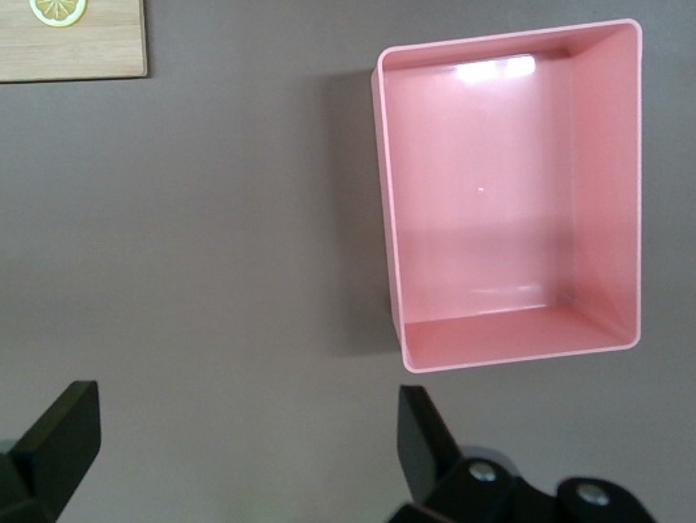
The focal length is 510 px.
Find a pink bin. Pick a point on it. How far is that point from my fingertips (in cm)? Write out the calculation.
Where the fingertips would meet: pixel (253, 394), depth ≈ 16.4 cm
Pink bin: pixel (510, 132), depth ≈ 56.8 cm
Ahead = object depth − fingertip depth = 56.8 − 16.4 = 40.4 cm
Right of the fingertips ≈ 26.1 cm
Down from the fingertips ≈ -14.7 cm
Straight-line distance = √(ahead² + right² + down²) = √(40.4² + 26.1² + (-14.7)²) = 50.3 cm
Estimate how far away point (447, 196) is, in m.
0.581
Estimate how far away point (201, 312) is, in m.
0.606
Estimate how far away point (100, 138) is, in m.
0.573
